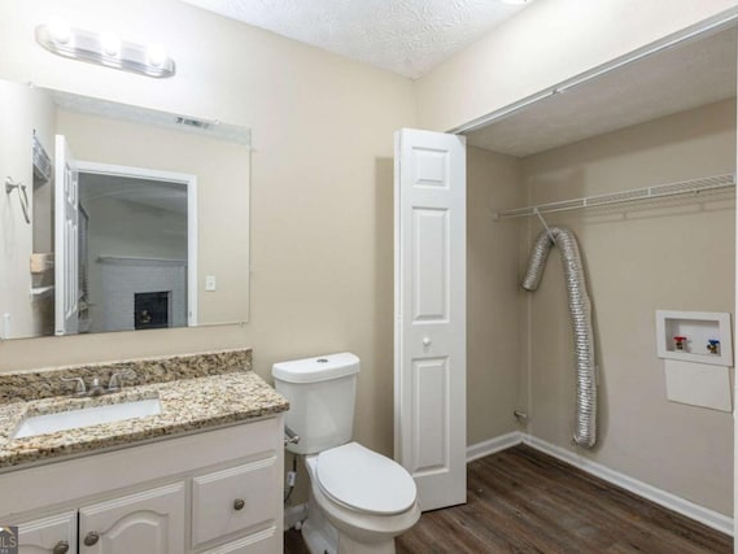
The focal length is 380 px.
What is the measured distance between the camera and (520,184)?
3006 mm

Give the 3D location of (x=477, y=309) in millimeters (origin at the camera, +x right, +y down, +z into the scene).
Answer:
(774, 232, 2763)

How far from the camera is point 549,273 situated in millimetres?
2805

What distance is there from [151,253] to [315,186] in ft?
2.80

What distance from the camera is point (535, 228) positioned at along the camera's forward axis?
2912 millimetres

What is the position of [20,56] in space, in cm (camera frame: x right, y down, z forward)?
(-128, -81, 132)

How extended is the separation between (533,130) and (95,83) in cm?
233

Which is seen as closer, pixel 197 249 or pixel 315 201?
pixel 197 249

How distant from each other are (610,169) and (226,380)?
2.57 m

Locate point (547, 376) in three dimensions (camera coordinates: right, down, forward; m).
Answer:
(1.28, 0.72, 2.80)

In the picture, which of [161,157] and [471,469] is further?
[471,469]

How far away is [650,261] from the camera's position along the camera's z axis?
2.31 meters

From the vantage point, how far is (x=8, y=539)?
906 mm

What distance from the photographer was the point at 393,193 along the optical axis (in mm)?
2207

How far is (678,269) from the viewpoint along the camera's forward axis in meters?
2.20

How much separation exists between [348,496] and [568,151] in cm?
258

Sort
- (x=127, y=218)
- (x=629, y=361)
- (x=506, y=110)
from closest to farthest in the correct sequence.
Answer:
1. (x=127, y=218)
2. (x=506, y=110)
3. (x=629, y=361)

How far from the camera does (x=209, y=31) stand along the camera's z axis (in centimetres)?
168

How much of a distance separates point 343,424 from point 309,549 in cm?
57

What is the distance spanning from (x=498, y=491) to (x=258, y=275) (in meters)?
1.91

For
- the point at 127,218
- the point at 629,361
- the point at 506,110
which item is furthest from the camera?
the point at 629,361

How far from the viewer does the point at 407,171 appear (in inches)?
79.6

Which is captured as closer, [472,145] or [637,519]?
[637,519]
